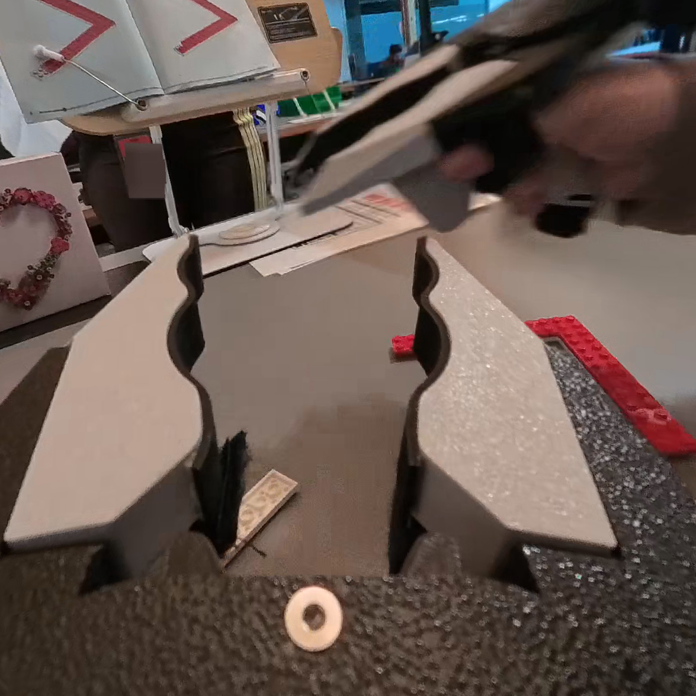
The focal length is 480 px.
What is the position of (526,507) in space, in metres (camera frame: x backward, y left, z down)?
(-0.070, -0.023, 0.020)

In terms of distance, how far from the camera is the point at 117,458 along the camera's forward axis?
0.07m

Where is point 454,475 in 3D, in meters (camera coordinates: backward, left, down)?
(-0.073, -0.014, 0.017)

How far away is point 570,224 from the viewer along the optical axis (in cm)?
24.8

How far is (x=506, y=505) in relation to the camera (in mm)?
70

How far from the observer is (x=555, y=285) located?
36.6cm

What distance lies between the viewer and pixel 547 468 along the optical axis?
0.07 meters

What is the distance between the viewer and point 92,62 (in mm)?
368

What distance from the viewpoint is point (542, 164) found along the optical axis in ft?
0.71

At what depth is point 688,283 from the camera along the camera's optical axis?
34.4 centimetres

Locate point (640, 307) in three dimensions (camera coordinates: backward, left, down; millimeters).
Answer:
(-324, -185, -30)

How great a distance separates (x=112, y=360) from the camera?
85 millimetres
